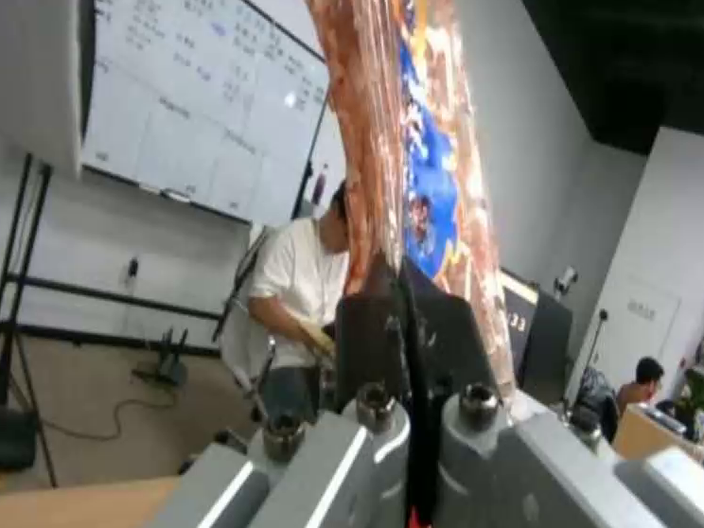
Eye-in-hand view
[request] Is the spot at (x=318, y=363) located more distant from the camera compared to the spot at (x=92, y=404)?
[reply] No
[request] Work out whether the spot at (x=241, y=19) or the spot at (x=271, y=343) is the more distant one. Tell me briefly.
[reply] Farther: the spot at (x=241, y=19)
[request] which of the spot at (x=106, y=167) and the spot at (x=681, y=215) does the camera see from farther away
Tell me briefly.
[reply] That's the spot at (x=681, y=215).
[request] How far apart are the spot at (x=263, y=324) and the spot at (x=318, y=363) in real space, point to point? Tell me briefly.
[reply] Around 0.29m, point to point.
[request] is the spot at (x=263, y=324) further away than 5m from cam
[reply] No
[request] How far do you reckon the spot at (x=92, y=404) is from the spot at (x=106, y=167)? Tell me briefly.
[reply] About 0.91m, straight-line.
